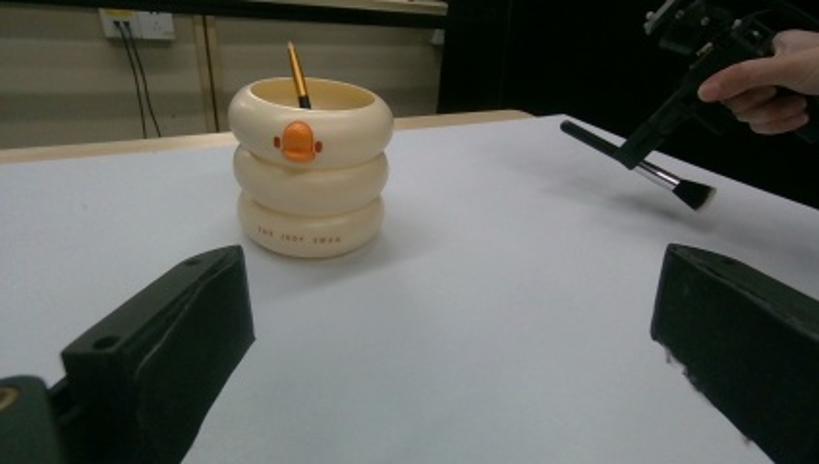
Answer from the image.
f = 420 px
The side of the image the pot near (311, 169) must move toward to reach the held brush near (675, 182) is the right.
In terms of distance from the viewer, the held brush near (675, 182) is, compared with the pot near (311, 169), farther.
